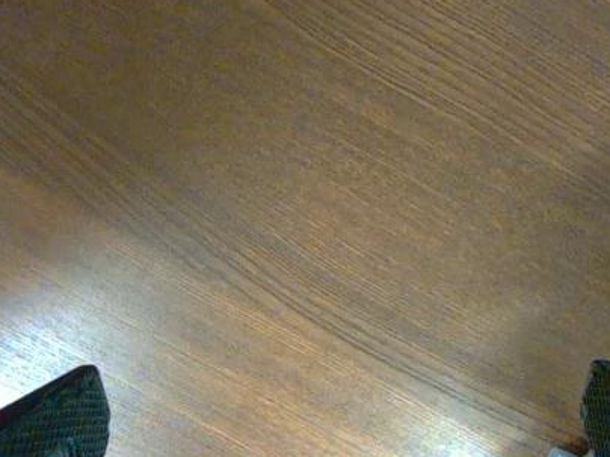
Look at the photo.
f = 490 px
Is the spot at (x=428, y=70) farther from the camera than the spot at (x=103, y=349)? -> Nope.
is the spot at (x=118, y=332) behind the spot at (x=592, y=239) depth-wise -> Yep.
Tell me how far into the scene the spot at (x=598, y=320) sits, measured from the camera. (in centimetres) Roughly is fine. Answer in a sentence. -> The image puts the spot at (x=598, y=320) at a depth of 31 centimeters.
What's the distance from my viewpoint to the spot at (x=213, y=242) in centimetres? Roughly is fine. Answer in a sentence. -> The image puts the spot at (x=213, y=242) at a depth of 34 centimeters.
what depth is the spot at (x=82, y=68) at
(in centimetres) Roughly is fine. Answer in a sentence. -> From the viewpoint of this photo, the spot at (x=82, y=68) is 33 centimeters away.
